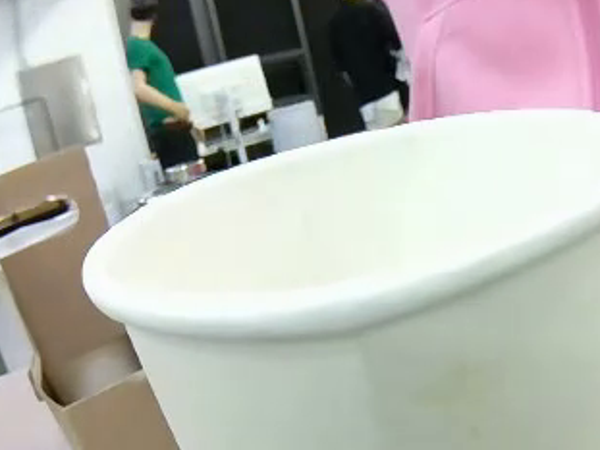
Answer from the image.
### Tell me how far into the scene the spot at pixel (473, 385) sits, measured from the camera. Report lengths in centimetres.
Depth: 7.1 cm.

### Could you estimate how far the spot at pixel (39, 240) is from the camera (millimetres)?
447 mm, roughly.

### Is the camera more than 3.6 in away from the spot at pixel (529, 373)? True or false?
false

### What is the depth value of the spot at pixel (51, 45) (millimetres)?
Its depth is about 5762 mm.

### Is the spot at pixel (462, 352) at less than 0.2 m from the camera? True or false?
true

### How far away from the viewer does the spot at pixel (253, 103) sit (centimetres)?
Maybe 499.6 cm.

